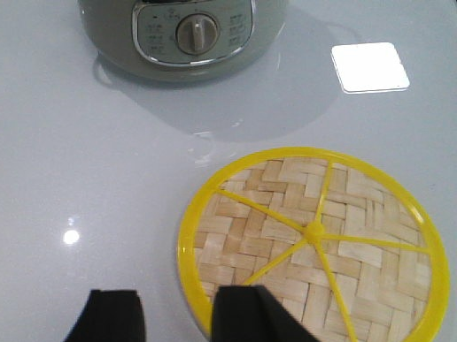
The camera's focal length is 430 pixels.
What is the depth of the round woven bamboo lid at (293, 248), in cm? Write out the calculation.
Actual span ≈ 21.8 cm
Edges: (183, 219), (447, 290)
Span in the image = sqrt((447 - 183)^2 + (290 - 219)^2) = 273 px
Distance from the camera = focal length * actual span / span in the image = 430 * 21.8 / 273 = 34.3 cm
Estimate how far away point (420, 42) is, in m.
0.531
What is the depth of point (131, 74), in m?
0.529
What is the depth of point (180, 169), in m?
0.449
